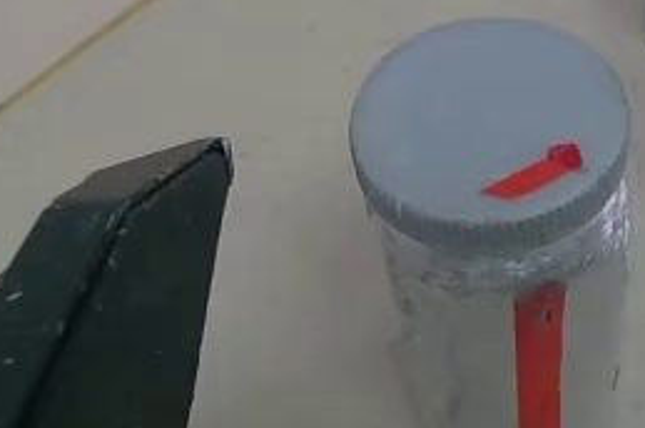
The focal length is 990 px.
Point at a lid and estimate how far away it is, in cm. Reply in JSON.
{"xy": [486, 130], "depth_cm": 16.2}
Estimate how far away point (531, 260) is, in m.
0.165
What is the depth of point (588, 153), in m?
0.159
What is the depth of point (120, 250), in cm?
7.3
